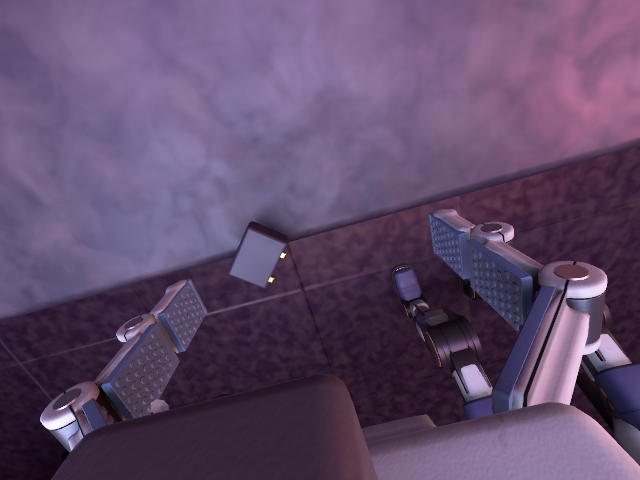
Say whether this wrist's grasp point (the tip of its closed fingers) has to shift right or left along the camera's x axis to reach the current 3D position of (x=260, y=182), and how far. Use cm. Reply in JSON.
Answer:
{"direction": "left", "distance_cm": 4.2}

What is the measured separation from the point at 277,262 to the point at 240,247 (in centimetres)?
3.1

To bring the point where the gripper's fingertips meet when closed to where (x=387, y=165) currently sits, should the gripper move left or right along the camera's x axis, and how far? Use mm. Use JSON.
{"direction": "right", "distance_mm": 57}

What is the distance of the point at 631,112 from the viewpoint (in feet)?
0.734

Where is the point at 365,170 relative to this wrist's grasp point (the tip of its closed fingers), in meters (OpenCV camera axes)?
(0.040, -0.069, 0.061)

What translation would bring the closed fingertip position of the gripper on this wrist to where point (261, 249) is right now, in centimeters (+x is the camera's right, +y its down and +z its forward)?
(-4.1, -0.7, 5.7)

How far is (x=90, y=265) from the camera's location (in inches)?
9.97

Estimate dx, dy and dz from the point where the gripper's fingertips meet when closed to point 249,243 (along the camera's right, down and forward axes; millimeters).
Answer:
(-49, -12, 55)

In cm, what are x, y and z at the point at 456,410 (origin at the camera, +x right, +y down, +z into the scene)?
(64.9, 81.1, 141.1)

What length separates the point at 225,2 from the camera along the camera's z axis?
18.9 cm

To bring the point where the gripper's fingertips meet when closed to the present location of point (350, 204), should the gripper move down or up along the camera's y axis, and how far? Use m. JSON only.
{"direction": "up", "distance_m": 0.043}

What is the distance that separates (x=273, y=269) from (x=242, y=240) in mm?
33

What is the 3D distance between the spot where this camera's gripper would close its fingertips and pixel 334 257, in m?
0.912

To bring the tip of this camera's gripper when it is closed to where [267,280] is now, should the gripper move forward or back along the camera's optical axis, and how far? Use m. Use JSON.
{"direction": "forward", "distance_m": 0.068}

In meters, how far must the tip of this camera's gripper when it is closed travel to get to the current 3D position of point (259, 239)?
0.070

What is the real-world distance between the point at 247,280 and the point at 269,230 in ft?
0.145

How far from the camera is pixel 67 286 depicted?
10.23 inches

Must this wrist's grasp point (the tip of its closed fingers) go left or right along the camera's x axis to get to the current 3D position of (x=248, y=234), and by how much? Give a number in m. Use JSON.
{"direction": "left", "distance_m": 0.049}

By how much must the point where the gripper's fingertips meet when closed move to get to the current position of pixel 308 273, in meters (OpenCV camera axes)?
(-0.038, 0.110, 0.930)

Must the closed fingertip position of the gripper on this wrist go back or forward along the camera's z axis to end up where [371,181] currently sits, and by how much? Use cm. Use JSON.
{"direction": "forward", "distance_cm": 6.4}
